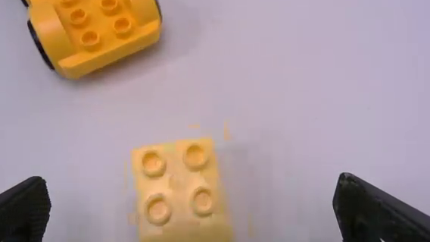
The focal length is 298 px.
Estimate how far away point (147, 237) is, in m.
0.096
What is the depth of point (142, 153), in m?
0.108
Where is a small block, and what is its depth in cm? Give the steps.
Location: (182, 239)
Edges: (136, 206), (224, 199)
Size in the image = √((224 - 136)² + (206 - 199)²) = 88 px
True size ≈ 3.0 cm
Distance = focal length · true size / size in the image = 298 · 3.0 / 88 = 10.2 cm
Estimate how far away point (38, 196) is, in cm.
8.9
